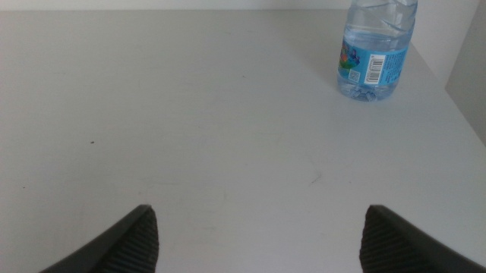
* **fingertip advance needed to reach the bottle:** 0.238m
* **sideways move to the bottle:** 0.119m to the right
* **Camera frame vertical offset sign from the gripper axis for the bottle:** up
